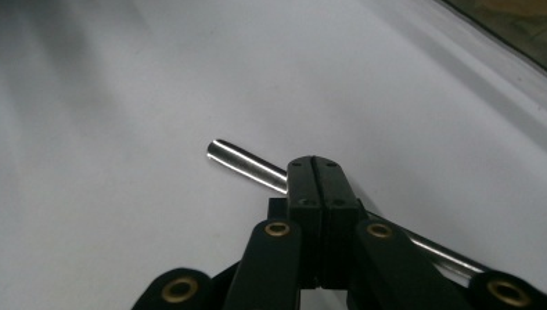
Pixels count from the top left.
**Question:** Camera distance of the spoon handle seen at column 244, row 161? Measure in cm. Round it. Answer in a sentence.
**Answer:** I'd estimate 12 centimeters.

**Question:** Who's farther from the camera here, the spot at column 258, row 92 or the spot at column 381, row 202? Answer in a sentence.
**Answer:** The spot at column 258, row 92 sits farther back.

**Question:** Let me know the depth of the spot at column 536, row 134. Measure in cm. Round it. Tell me briefly.
**Answer:** Close to 11 centimeters.

